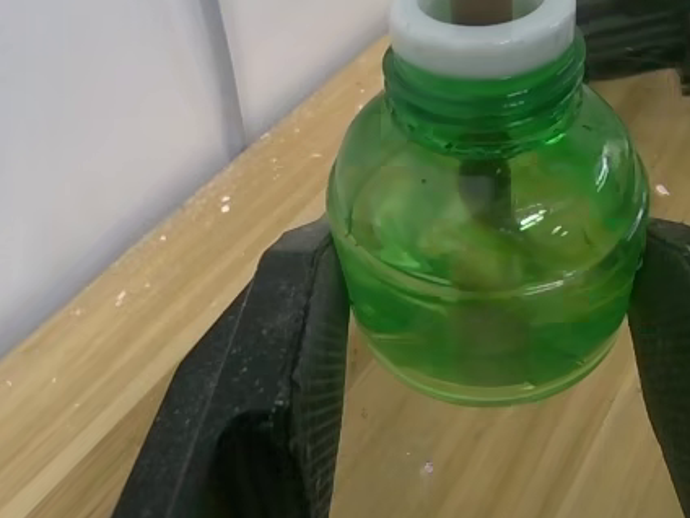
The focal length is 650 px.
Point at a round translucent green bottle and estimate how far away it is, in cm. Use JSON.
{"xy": [489, 183], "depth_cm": 7.5}
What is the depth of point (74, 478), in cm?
21.0
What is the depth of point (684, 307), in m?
0.076
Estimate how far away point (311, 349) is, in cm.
7.0
